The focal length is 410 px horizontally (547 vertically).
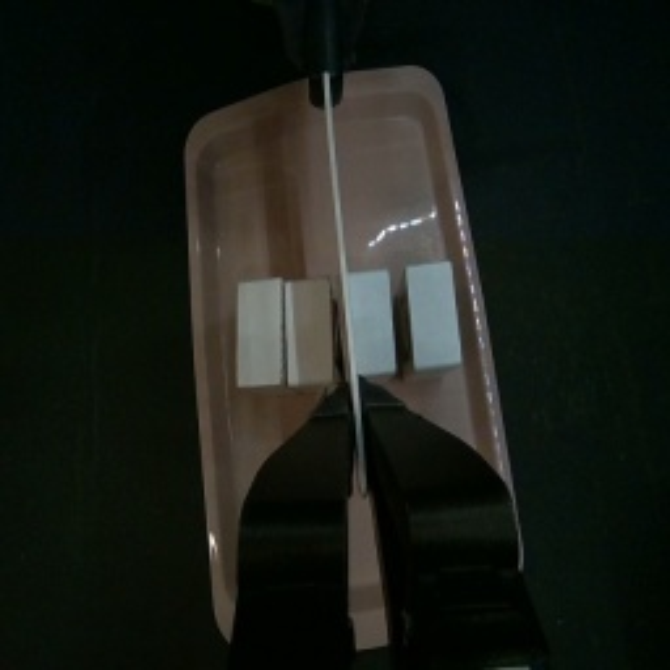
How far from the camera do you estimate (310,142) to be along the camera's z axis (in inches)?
8.23

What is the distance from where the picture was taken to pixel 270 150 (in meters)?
0.211

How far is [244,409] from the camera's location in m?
0.195

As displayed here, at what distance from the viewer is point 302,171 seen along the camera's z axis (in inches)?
8.17

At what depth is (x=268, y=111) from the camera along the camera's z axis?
8.14 inches

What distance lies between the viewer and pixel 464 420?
0.185 metres

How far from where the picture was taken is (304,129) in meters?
0.210
